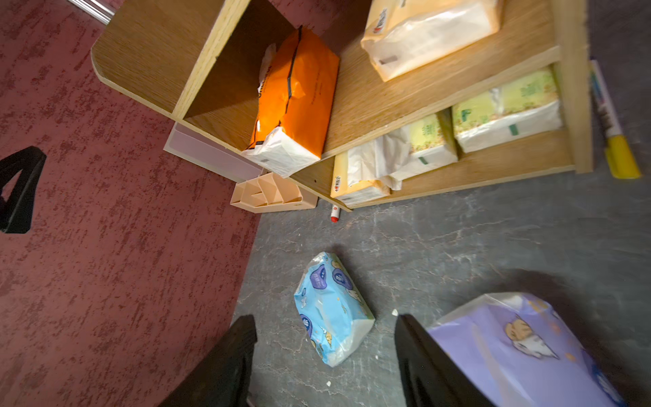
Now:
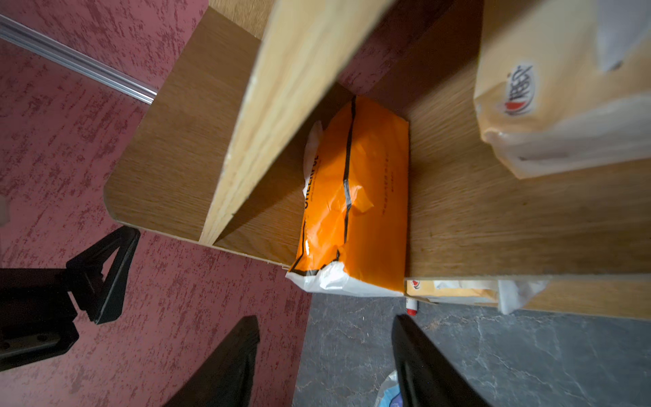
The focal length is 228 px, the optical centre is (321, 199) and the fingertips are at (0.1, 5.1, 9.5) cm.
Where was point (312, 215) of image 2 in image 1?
[263, 102]
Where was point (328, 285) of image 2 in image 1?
[271, 144]
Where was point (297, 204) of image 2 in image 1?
[251, 109]
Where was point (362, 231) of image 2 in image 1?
[296, 109]
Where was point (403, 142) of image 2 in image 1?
[332, 69]
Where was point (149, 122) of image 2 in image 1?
[128, 6]
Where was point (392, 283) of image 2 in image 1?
[314, 148]
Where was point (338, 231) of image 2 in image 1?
[281, 112]
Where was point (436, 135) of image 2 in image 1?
[354, 66]
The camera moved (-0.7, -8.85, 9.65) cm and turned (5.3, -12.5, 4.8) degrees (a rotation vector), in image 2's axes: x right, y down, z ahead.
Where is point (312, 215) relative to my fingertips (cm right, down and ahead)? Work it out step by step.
In image 1: (263, 102)
Lens distortion: small, but non-square pixels can throw off triangulation
Estimated depth ≈ 18.7 cm
Right of the camera = (x - centre x) · depth / focal length = (312 - 321) · 18.7 / 228 = -0.7 cm
Down from the camera = (y - centre y) · depth / focal length = (215 - 199) · 18.7 / 228 = 1.3 cm
Offset = (right, down, depth) - fingertips = (-0.7, 1.3, 18.7) - (0.1, 5.1, 9.5) = (-0.8, -3.8, 9.2) cm
Would closing now pinch that exact spot? no
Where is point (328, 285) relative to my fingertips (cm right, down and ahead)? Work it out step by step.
In image 1: (271, 144)
Lens distortion: small, but non-square pixels can throw off triangulation
Estimated depth ≈ 16.8 cm
Right of the camera ≈ 0.5 cm
Down from the camera ≈ 5.9 cm
Offset = (right, down, depth) - fingertips = (0.5, 5.9, 16.8) - (0.1, 5.1, 9.5) = (0.4, 0.8, 7.3) cm
Would closing now pinch that exact spot? no
